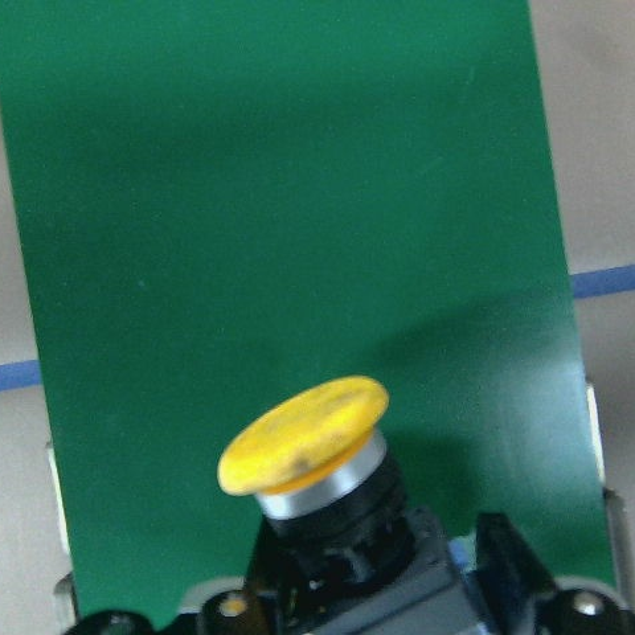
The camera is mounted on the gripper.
- Tell the distance of the fingers tips to the yellow-capped button.
- About 5 centimeters
